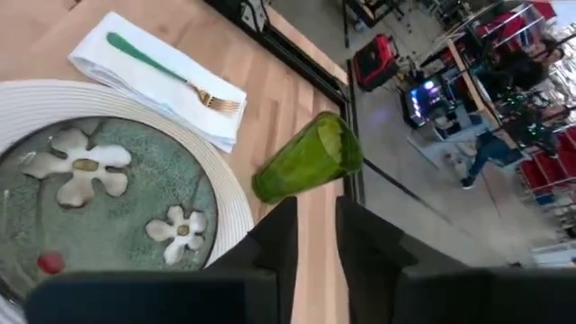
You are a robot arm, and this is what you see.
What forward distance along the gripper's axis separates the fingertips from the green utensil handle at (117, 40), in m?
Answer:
Approximately 0.341 metres
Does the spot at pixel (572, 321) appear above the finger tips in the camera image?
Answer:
No
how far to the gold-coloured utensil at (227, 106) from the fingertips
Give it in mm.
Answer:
Approximately 401 millimetres
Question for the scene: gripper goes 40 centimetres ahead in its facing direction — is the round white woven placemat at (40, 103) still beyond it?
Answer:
No
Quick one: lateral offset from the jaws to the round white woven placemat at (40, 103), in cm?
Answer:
27.5 centimetres left
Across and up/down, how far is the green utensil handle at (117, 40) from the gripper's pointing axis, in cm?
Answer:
24.8 centimetres left, 7.3 centimetres up
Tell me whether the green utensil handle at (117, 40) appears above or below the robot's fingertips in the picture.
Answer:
Above
